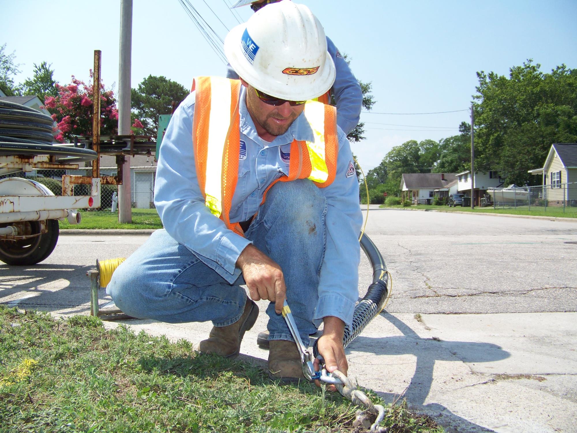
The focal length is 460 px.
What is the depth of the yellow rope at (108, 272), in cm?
286.3
